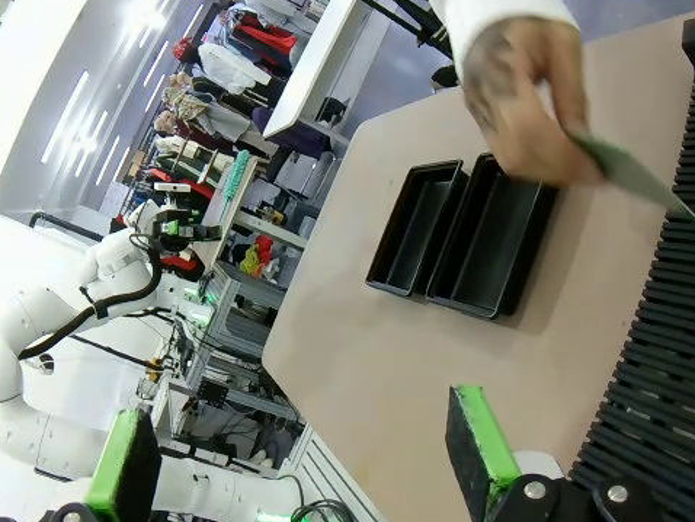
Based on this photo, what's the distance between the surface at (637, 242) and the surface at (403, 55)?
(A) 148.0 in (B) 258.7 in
(A)
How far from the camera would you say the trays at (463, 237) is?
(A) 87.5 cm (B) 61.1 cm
(B)
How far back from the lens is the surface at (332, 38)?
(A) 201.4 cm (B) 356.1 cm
(A)
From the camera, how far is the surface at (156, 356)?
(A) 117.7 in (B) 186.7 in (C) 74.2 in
(A)
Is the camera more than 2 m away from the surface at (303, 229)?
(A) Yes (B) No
(A)
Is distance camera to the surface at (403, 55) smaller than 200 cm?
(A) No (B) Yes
(A)
